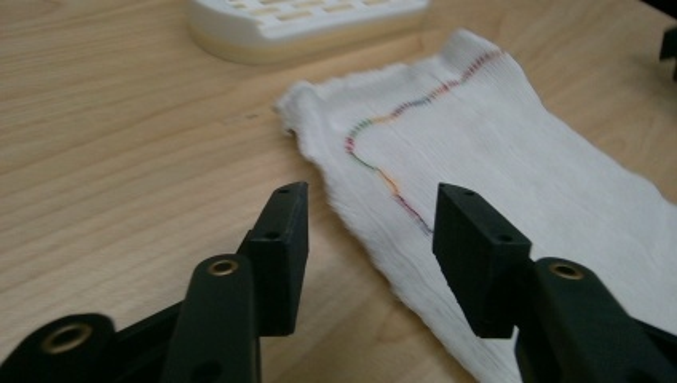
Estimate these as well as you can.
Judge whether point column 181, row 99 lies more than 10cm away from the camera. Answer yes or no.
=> yes
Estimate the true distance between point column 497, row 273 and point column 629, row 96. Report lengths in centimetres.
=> Approximately 26.1cm.
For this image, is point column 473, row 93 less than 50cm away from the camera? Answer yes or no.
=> yes
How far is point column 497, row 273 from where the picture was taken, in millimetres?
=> Estimated at 69mm.
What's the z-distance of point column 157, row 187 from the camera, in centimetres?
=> 12.8cm from the camera.
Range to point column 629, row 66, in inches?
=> 10.8in.
